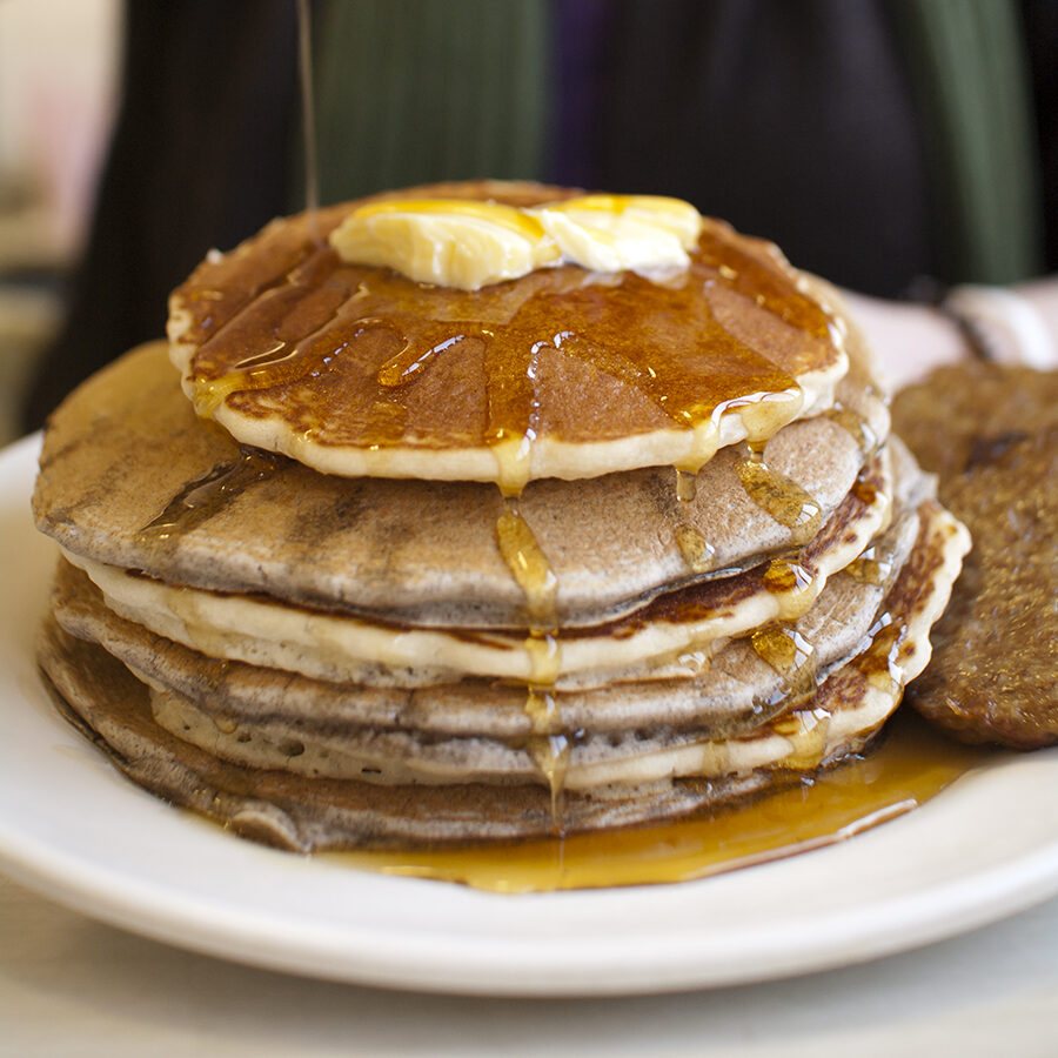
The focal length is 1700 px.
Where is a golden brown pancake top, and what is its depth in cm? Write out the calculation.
Pixel: (496, 343)
Endpoints: (176, 334), (839, 348)
Apparent size = √((839 − 176)² + (348 − 334)²) = 663 px
Physical size ≈ 9.7 cm
Distance from the camera = focal length × physical size ÷ apparent size = 1700 × 9.7 ÷ 663 = 24.9 cm
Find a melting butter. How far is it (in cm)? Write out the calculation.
Pixel: (517, 238)
Endpoints: (330, 241), (701, 227)
Apparent size = √((701 − 330)² + (241 − 227)²) = 371 px
Physical size ≈ 5.8 cm
Distance from the camera = focal length × physical size ÷ apparent size = 1700 × 5.8 ÷ 371 = 26.6 cm
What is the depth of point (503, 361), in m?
0.243
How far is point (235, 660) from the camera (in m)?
0.237
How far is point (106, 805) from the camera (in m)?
0.229
